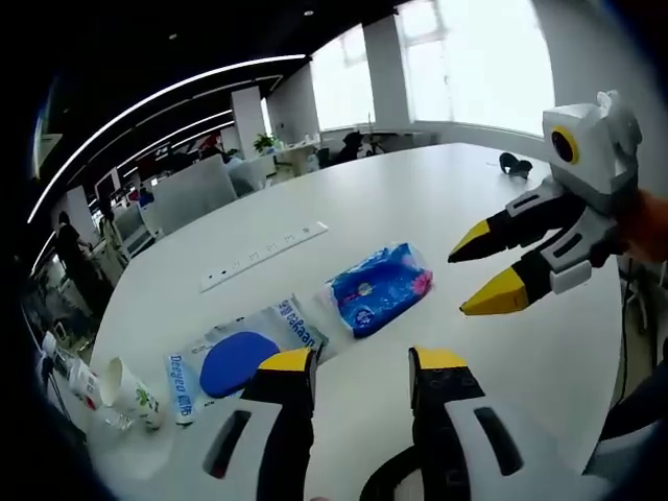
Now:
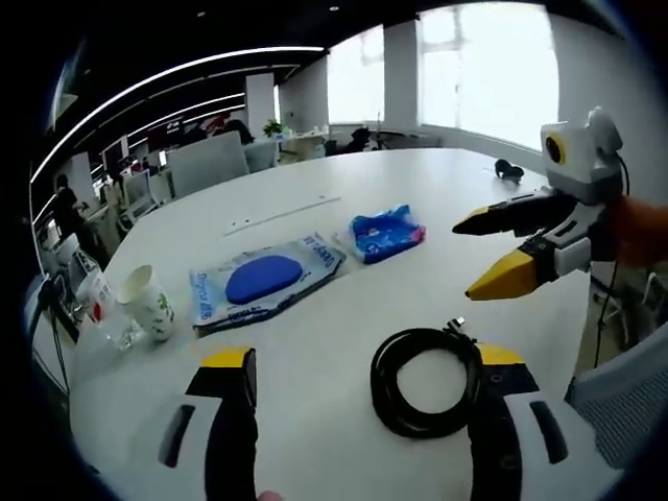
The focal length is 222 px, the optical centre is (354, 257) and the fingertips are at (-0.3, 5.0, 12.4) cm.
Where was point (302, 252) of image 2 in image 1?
[278, 326]
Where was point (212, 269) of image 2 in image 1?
[186, 349]
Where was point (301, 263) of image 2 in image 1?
[277, 344]
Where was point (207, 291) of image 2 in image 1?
[183, 379]
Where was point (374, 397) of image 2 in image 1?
out of view
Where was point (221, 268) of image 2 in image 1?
[195, 349]
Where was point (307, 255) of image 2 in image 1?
[284, 331]
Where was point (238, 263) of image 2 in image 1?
[211, 341]
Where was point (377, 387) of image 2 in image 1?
out of view
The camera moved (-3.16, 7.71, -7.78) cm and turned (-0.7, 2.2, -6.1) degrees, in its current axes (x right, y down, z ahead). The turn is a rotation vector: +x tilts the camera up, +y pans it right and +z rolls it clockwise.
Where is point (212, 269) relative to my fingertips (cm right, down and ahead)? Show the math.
Same point in image 1: (186, 349)
Lens distortion: too large to triangulate
Depth ≈ 28.6 cm
Right of the camera ≈ -21.6 cm
Down from the camera ≈ 1.9 cm
Offset = (right, down, depth) - fingertips = (-21.6, 1.9, 28.6) - (-0.3, 5.0, 12.4) = (-21.3, -3.1, 16.2) cm
Between the fingers? no
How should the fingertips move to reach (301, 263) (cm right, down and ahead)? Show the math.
Same point in image 1: (277, 344)
Lens distortion: too large to triangulate
Depth ≈ 30.9 cm
Right of the camera ≈ -7.6 cm
Down from the camera ≈ 0.9 cm
Offset = (right, down, depth) - fingertips = (-7.6, 0.9, 30.9) - (-0.3, 5.0, 12.4) = (-7.3, -4.1, 18.5) cm
Between the fingers? no
